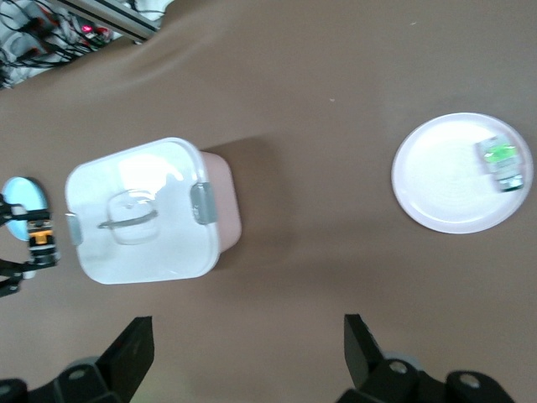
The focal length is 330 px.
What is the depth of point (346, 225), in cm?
58.3
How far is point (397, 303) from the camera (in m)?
0.56
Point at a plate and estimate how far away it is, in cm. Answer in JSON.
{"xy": [446, 188], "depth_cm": 51.0}
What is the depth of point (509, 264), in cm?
49.2
